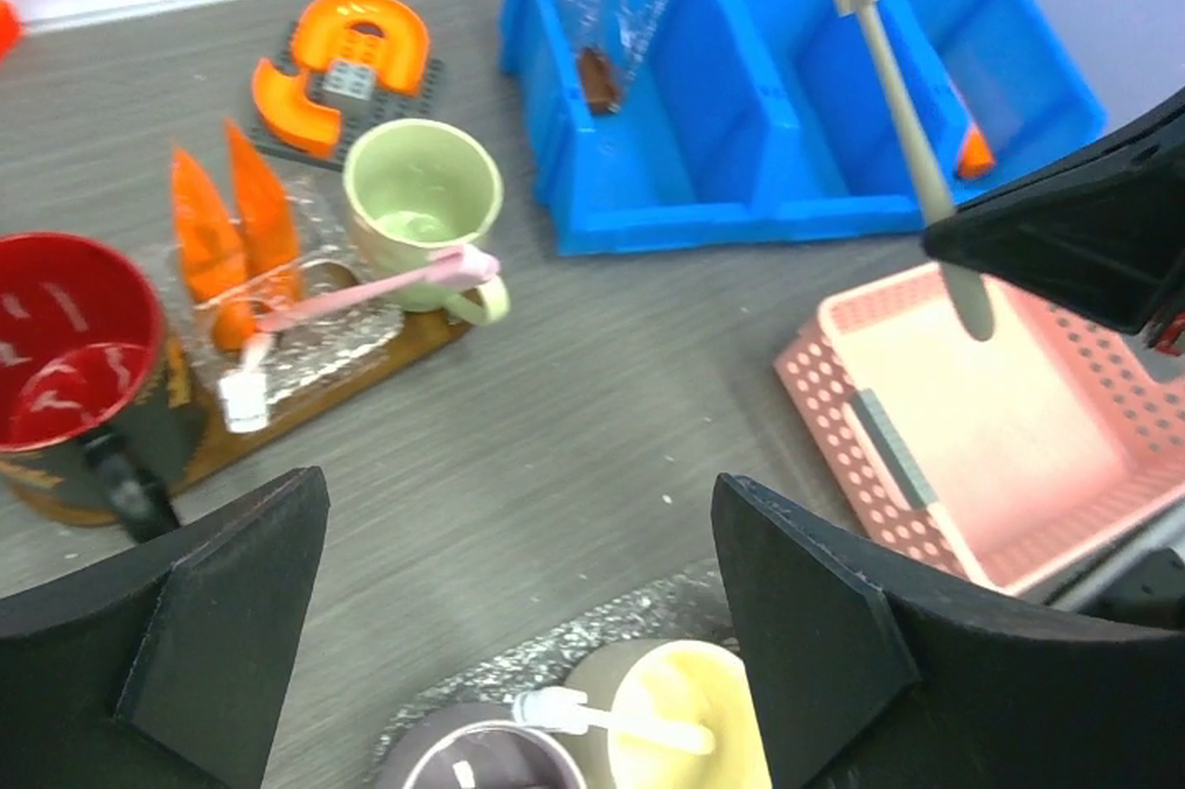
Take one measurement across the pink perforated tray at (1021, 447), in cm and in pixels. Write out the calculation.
True size ~ 26.4 cm
Opposite edges: (785, 353), (1165, 503)
Size in pixels = sqrt((1165 - 785)**2 + (503 - 353)**2) = 409 px
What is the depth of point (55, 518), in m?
0.386
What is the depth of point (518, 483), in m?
0.465
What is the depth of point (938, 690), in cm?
6.7
